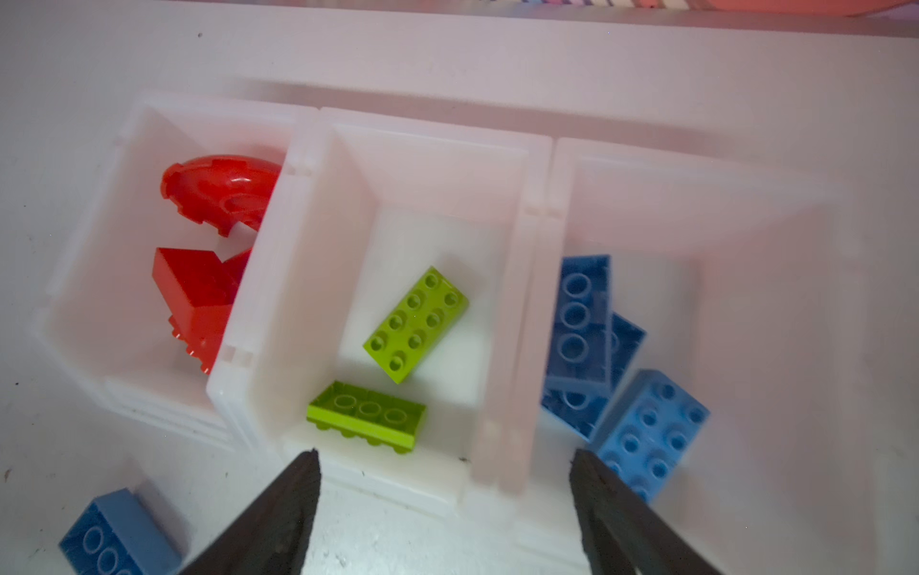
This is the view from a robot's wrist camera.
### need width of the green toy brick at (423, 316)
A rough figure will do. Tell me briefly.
About 3 cm.

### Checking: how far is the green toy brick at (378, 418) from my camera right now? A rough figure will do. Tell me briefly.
Looks like 19 cm.

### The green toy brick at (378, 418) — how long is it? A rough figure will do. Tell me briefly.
About 6 cm, I think.

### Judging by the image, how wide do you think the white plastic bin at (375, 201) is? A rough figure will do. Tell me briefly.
I'd estimate 13 cm.

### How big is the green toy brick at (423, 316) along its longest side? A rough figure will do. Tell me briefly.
My estimate is 6 cm.

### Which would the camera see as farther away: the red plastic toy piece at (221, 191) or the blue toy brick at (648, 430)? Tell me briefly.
The more distant is the red plastic toy piece.

